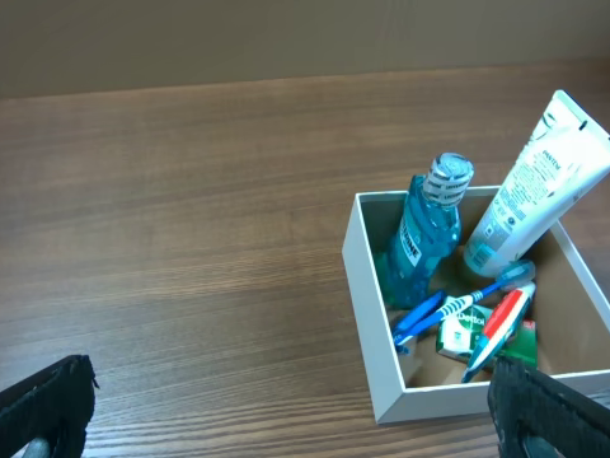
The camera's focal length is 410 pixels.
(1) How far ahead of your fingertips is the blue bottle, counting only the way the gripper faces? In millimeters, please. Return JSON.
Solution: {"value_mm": 239}
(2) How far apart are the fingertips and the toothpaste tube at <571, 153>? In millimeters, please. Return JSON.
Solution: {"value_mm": 313}
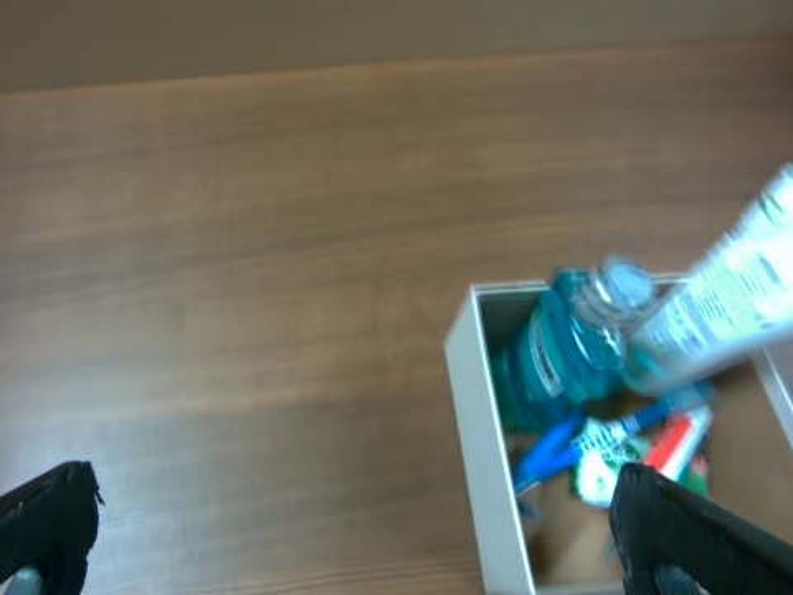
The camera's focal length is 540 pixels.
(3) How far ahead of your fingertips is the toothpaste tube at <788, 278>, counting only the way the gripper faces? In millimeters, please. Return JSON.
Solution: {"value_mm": 181}
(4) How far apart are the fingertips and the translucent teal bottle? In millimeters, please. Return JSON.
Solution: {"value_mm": 268}
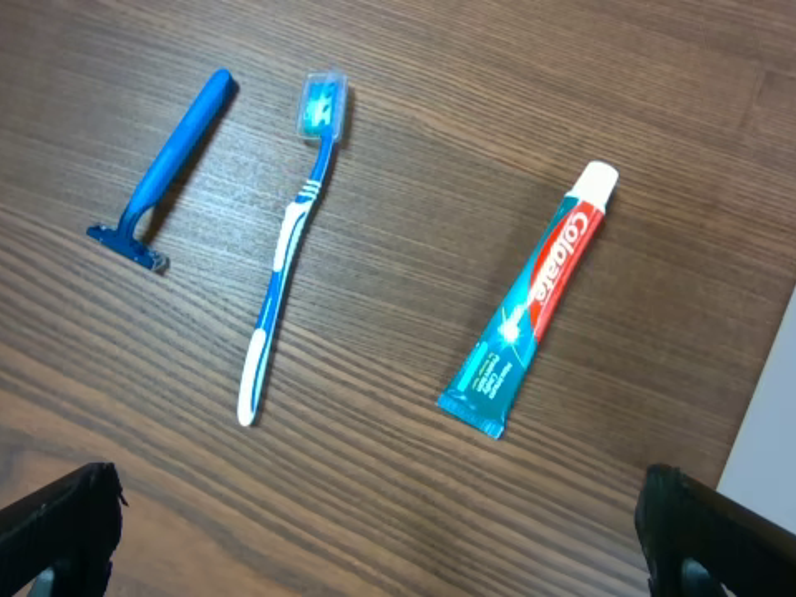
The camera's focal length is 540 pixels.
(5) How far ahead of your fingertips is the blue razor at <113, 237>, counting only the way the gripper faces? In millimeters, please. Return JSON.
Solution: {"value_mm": 192}
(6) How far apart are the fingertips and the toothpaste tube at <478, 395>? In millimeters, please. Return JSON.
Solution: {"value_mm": 176}
